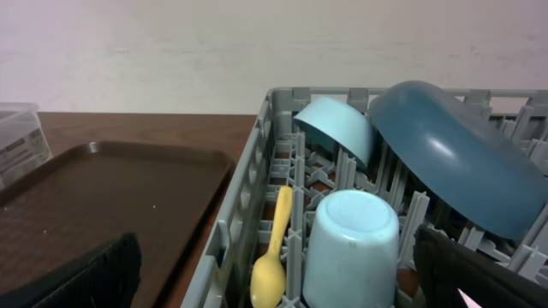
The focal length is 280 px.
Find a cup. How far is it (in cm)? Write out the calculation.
Position in the image: (351, 266)
Endpoints: (308, 247), (396, 252)
Apparent span = sqrt((396 - 308)**2 + (252 - 247)**2) = 88 px
Real span ~ 6.0 cm
Distance from the camera = focal length * real span / apparent span = 280 * 6.0 / 88 = 19.1 cm
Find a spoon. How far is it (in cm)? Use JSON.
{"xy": [267, 290], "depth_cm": 23.4}
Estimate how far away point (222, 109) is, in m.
0.632
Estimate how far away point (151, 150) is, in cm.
49.4
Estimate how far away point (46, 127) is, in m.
0.603
